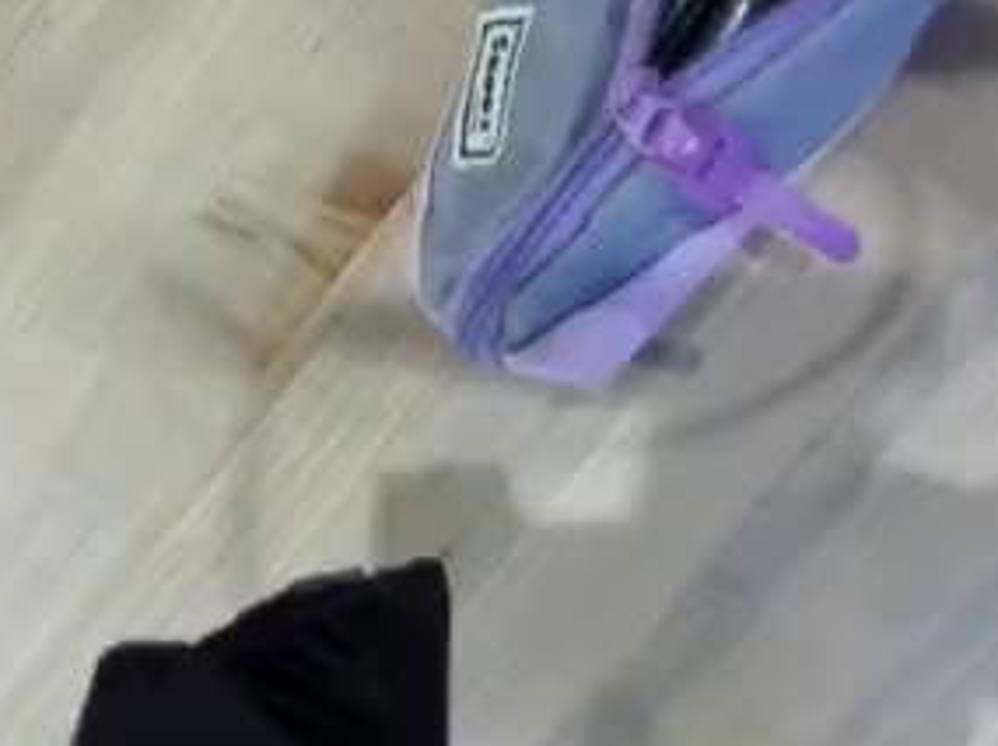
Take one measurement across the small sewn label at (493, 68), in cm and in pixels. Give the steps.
True span ≈ 4.0 cm
Edge pixels: (473, 166), (506, 8)
Apparent span = sqrt((506 - 473)^2 + (166 - 8)^2) = 161 px
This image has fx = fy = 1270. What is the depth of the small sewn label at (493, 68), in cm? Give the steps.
Depth = focal length * true span / apparent span = 1270 * 4.0 / 161 = 31.6 cm
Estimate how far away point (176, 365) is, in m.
0.388
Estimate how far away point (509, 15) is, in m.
0.318
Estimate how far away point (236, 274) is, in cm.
38.4
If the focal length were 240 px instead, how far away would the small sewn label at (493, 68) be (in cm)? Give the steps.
Depth = focal length * true span / apparent span = 240 * 4.0 / 161 = 6.0 cm
